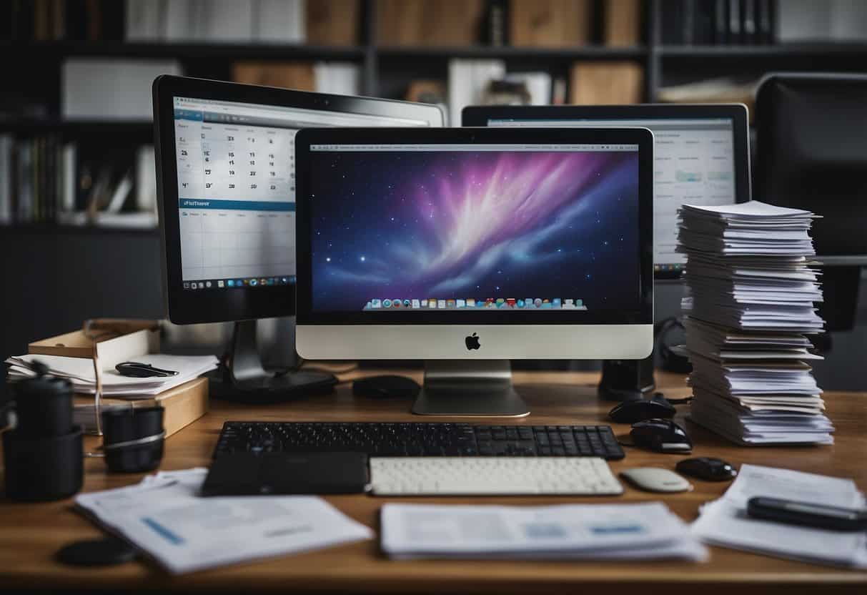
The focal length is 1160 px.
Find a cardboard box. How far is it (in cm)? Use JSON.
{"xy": [170, 400], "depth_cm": 146.7}
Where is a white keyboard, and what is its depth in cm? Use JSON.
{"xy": [492, 477], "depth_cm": 129.4}
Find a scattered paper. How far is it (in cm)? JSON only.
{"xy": [537, 530], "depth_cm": 115.8}
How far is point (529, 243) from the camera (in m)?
1.605
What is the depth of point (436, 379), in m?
1.687
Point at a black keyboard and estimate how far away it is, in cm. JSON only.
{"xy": [415, 439], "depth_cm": 140.8}
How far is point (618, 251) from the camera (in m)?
1.601
